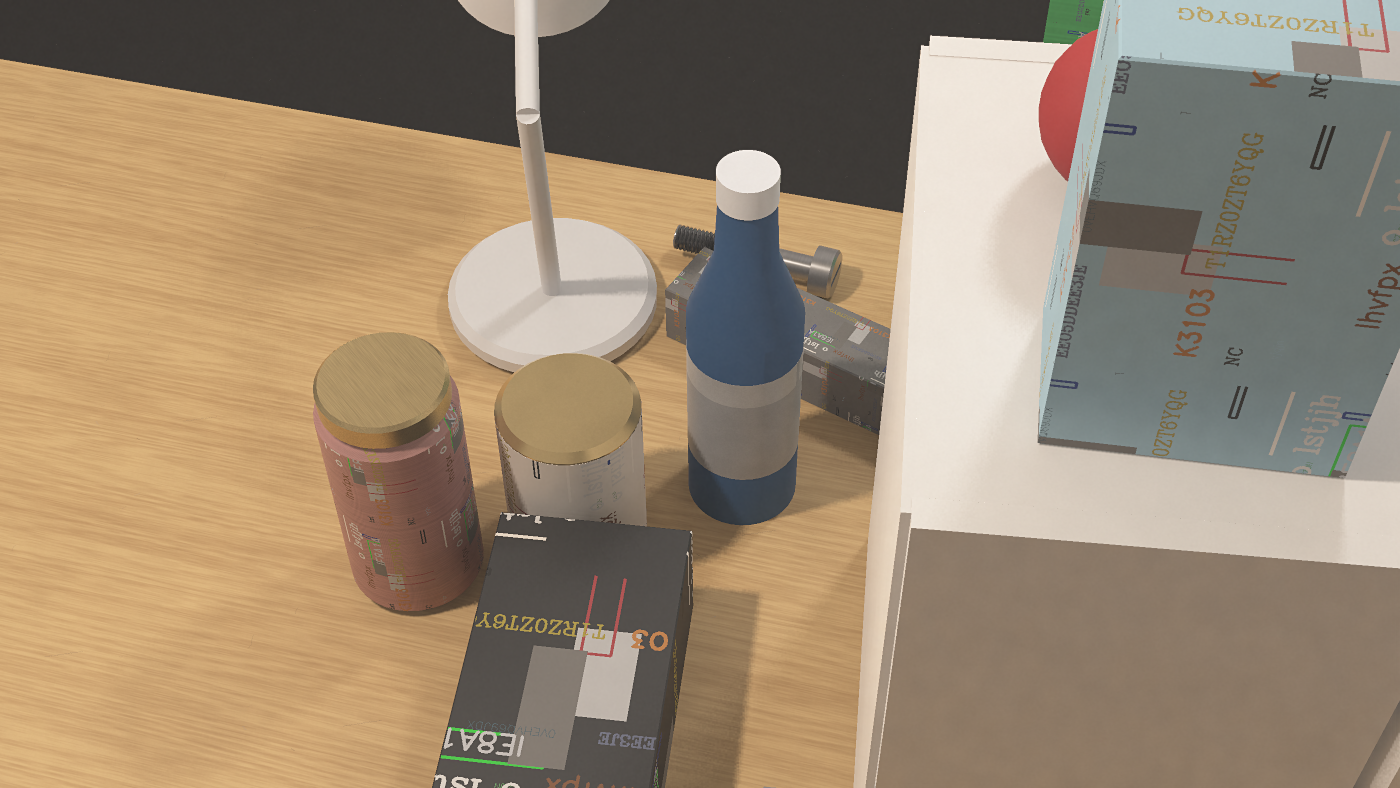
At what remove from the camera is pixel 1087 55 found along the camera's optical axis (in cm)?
63.7

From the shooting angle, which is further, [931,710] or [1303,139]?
[931,710]

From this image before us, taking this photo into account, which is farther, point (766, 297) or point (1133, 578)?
point (766, 297)

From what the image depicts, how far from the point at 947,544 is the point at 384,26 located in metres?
2.09

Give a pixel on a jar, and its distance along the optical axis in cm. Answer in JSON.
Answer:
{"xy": [399, 470], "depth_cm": 85.9}

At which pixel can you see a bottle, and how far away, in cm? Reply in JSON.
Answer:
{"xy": [744, 354], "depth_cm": 88.5}

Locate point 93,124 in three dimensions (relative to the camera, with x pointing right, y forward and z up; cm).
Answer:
(-40.8, 121.5, 18.1)

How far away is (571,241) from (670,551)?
0.933 feet

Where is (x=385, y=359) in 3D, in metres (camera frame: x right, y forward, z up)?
(-0.152, 0.870, 0.017)

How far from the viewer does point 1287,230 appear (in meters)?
0.51

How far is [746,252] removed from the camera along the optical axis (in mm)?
853

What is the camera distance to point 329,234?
1143 mm

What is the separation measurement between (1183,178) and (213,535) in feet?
2.11

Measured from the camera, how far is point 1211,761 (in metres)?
0.65

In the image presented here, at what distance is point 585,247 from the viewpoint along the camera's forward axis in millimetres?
1108

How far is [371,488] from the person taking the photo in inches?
34.20

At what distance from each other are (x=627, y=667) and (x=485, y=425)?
0.23 metres

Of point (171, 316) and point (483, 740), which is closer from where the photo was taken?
point (483, 740)

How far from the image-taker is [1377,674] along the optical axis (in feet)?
1.98
